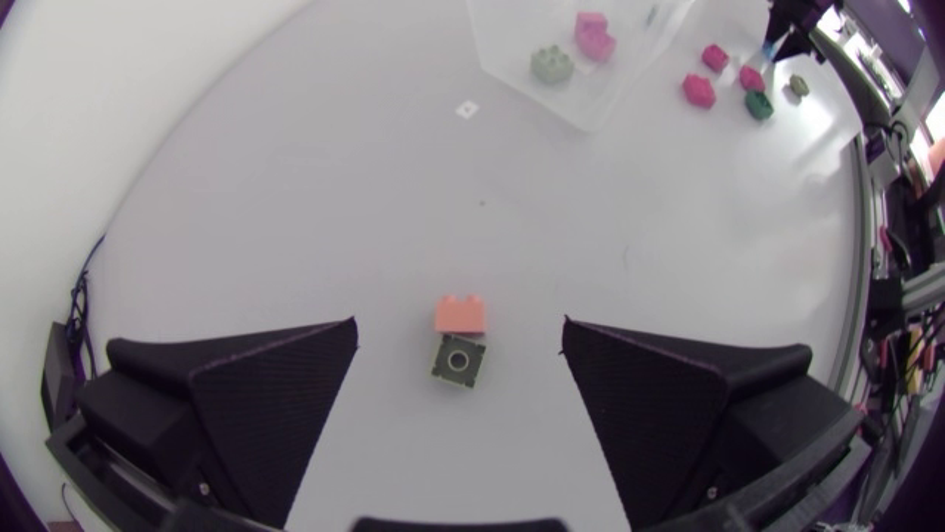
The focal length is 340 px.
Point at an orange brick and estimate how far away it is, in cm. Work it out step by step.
Location: (462, 311)
Endpoints: (434, 315), (485, 315)
Apparent span = 485 - 434 = 51 px
Physical span: about 3.1 cm
Depth = focal length * physical span / apparent span = 340 * 3.1 / 51 = 20.7 cm
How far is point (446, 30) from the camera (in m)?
0.342
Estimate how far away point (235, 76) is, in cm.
36.8
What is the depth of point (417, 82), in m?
0.314
